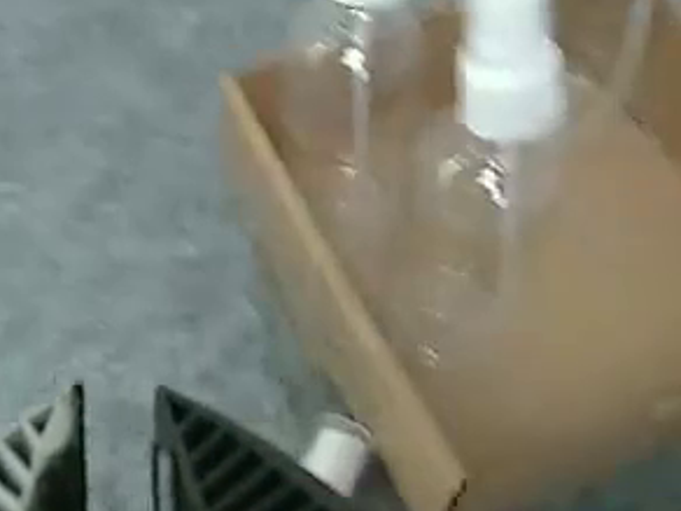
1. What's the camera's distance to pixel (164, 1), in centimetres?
About 39.2 cm.
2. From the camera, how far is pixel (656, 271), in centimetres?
About 34.6 cm.
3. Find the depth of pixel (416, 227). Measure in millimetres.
About 351 mm.
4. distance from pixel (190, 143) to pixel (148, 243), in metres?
About 0.041 m.
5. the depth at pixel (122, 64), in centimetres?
About 37.5 cm.
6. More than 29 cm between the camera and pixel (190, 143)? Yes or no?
Yes.
